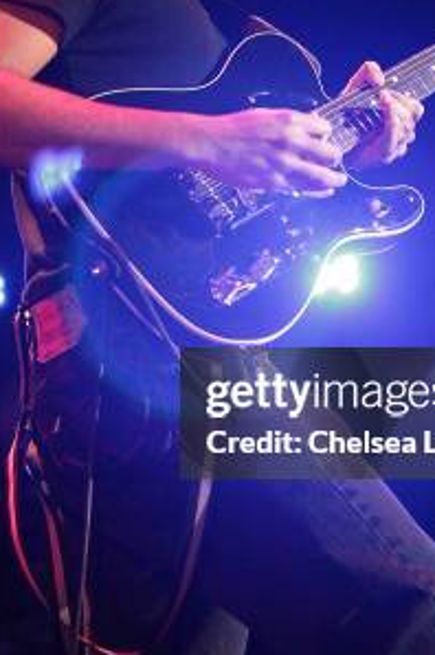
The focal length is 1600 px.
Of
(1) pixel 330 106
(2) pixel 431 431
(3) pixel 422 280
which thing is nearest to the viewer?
(1) pixel 330 106

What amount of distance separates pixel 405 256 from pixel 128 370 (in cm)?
278

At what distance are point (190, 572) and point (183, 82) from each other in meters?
0.68

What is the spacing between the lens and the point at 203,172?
7.17ft

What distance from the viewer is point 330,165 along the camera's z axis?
7.39 feet

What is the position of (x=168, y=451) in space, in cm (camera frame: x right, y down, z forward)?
(-6, 16, 210)

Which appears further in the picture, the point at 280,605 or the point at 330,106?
the point at 330,106

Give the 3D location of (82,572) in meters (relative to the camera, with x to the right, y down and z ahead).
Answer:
(-0.18, 0.33, 2.19)

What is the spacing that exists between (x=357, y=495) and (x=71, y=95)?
62 centimetres

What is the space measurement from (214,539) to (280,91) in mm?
682

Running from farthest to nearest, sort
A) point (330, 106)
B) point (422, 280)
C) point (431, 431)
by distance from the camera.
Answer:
point (422, 280) > point (431, 431) > point (330, 106)

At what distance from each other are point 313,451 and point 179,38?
0.64m

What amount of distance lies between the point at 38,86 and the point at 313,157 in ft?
1.21

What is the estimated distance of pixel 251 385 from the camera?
2269mm

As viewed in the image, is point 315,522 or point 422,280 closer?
point 315,522

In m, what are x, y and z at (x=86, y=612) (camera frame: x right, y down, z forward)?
(-0.18, 0.39, 2.24)

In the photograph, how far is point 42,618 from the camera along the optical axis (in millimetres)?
5208

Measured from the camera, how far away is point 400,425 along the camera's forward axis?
291cm

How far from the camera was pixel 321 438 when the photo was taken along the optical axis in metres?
2.09

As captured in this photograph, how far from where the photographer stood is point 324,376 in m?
2.69

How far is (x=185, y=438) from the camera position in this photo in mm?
2224

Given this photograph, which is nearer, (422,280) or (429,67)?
(429,67)

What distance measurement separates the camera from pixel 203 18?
232 centimetres
